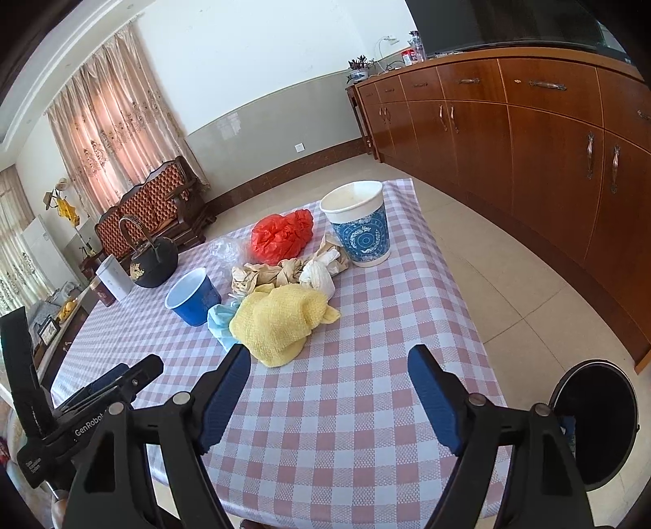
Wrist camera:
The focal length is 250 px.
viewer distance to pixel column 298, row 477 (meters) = 0.14
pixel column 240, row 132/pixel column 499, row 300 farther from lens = pixel column 240, row 132
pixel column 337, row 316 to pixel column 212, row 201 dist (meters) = 2.78
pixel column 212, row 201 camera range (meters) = 2.50
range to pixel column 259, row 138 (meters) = 2.21
